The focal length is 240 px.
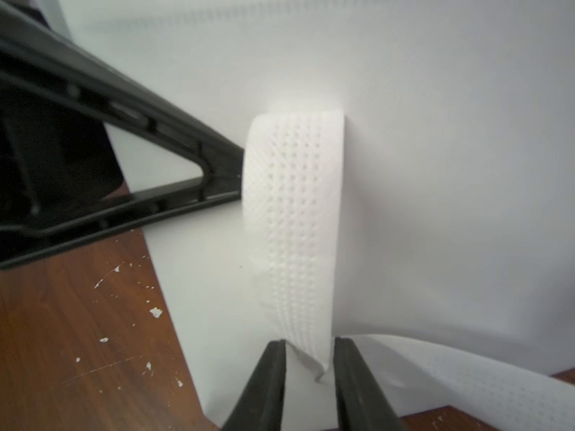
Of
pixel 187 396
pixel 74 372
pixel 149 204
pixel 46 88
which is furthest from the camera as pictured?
pixel 74 372

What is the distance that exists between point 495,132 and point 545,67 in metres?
0.018

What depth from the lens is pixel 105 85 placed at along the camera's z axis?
2.63 inches

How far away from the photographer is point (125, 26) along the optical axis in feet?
0.235

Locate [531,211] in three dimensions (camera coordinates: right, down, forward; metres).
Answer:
(0.082, -0.001, 0.078)

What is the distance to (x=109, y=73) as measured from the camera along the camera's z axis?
70mm

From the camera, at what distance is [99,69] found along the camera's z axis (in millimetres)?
68

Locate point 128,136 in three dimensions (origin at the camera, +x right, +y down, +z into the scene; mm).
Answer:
(-51, -24, 80)

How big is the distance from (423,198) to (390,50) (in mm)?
43

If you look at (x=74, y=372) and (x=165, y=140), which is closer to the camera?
(x=165, y=140)

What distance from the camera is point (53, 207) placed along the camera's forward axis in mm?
84

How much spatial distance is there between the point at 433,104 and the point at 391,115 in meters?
0.012

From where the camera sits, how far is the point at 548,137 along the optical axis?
0.226ft

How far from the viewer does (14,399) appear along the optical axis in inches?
9.23

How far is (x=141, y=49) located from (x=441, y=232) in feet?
0.366

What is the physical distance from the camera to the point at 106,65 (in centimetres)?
7.1

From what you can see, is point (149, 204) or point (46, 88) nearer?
point (46, 88)
